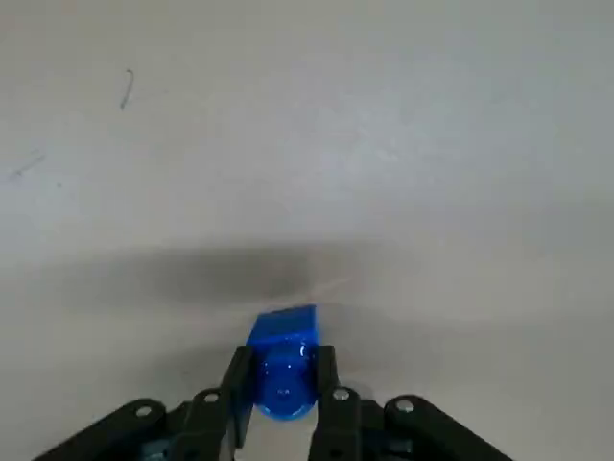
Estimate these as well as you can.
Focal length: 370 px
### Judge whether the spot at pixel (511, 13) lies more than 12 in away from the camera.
no

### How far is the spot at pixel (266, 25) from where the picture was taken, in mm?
Approximately 188 mm.

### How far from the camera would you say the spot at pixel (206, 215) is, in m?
0.20 m, roughly.

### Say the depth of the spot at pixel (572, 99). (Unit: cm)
The spot at pixel (572, 99) sits about 19 cm away.

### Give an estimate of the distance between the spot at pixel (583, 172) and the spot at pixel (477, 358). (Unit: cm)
Estimated: 11 cm.

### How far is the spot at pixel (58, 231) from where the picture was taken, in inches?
About 8 in.

